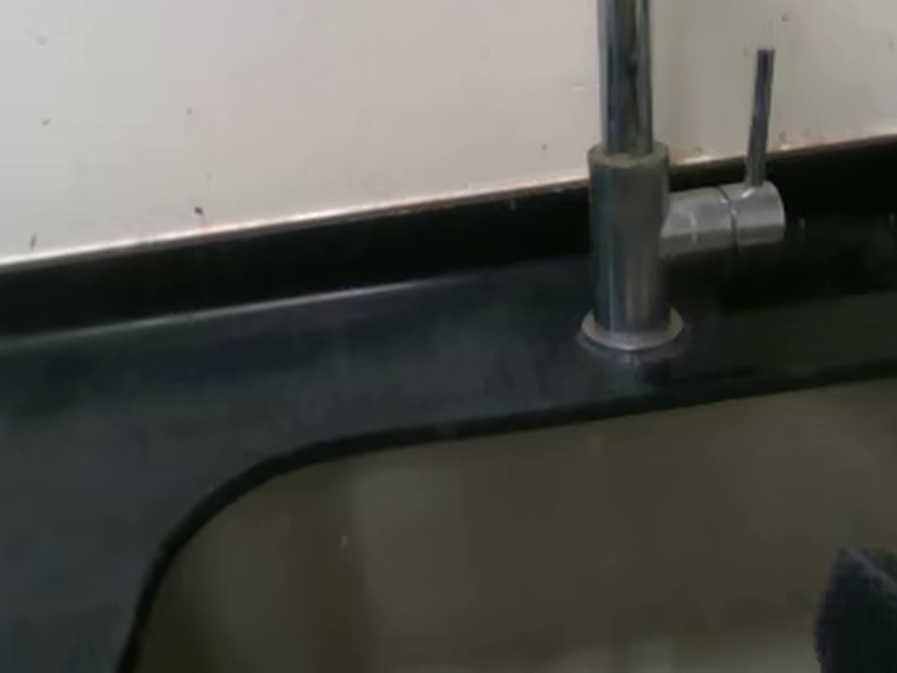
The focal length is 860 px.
the faucet at (653, 224) from gripper fingertips: 0.326 m
